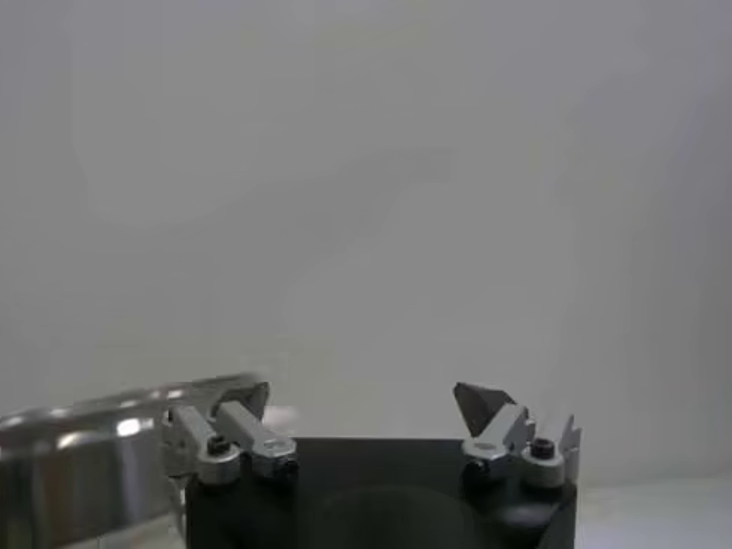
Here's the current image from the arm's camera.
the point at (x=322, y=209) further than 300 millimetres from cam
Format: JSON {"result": true}
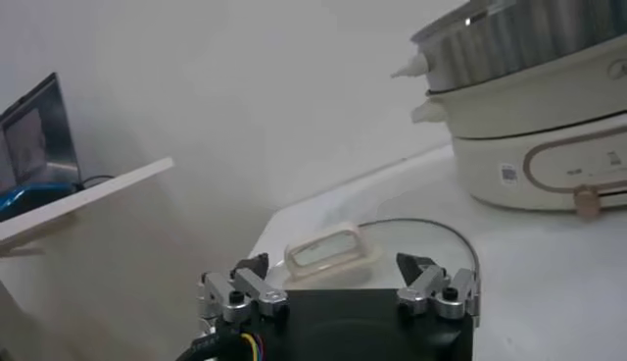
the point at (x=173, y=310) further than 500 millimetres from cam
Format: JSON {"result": true}
